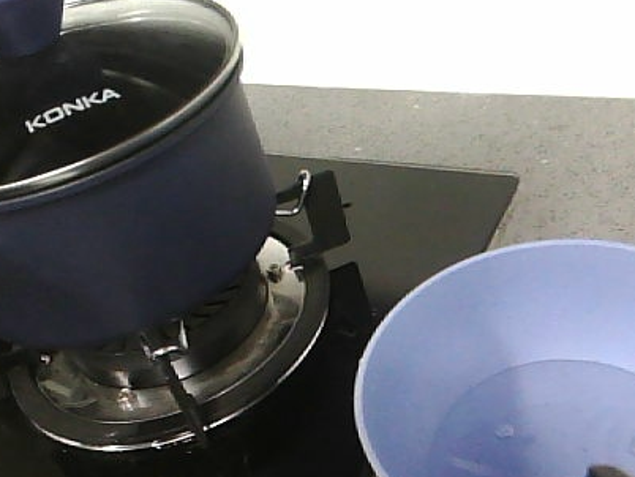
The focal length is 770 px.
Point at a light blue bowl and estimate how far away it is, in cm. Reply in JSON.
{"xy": [544, 360], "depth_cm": 34.8}
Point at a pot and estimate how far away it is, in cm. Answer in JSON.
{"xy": [81, 187], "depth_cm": 27.4}
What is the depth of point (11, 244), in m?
0.290
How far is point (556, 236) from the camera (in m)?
0.438
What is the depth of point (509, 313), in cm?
34.0
